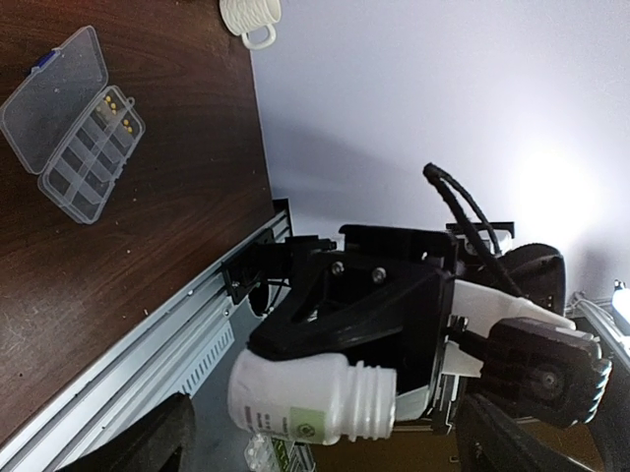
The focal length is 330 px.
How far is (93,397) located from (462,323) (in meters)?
0.304

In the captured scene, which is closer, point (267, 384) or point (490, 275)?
point (267, 384)

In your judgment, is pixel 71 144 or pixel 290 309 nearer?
pixel 290 309

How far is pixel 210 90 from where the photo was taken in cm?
45.4

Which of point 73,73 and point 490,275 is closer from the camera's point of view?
point 490,275

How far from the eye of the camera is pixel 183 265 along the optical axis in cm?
39.0

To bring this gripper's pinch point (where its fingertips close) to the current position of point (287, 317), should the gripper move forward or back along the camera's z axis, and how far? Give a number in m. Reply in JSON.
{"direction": "forward", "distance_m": 0.018}

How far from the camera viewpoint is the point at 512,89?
56.2cm

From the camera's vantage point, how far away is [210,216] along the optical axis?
0.454 metres

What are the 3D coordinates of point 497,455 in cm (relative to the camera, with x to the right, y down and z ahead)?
(4.8, 5.8, 7.1)

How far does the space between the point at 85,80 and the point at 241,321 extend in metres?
0.413

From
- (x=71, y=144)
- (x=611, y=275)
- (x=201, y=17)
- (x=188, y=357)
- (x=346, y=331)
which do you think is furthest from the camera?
(x=611, y=275)

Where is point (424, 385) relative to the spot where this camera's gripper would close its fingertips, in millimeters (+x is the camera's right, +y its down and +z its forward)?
(45, 10, 43)

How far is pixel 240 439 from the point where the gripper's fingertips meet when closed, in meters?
0.476

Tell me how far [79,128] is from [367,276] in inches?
10.51

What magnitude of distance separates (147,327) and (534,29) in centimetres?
86.1

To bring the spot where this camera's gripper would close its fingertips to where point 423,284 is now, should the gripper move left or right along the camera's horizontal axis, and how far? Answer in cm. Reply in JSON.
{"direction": "right", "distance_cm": 3.9}

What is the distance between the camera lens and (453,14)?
0.537 metres

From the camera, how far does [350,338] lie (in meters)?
0.107

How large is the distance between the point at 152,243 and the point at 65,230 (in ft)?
0.383

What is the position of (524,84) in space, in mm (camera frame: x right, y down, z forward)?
(420, -339, 551)

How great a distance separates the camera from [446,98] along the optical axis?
1.980ft

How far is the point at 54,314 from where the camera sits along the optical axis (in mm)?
205

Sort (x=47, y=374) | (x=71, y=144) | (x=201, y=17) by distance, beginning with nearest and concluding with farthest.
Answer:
(x=47, y=374) → (x=71, y=144) → (x=201, y=17)

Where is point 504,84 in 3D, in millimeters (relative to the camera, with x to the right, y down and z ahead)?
(375, -336, 562)

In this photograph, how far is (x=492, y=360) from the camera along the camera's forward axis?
0.399ft

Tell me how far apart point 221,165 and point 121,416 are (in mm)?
377
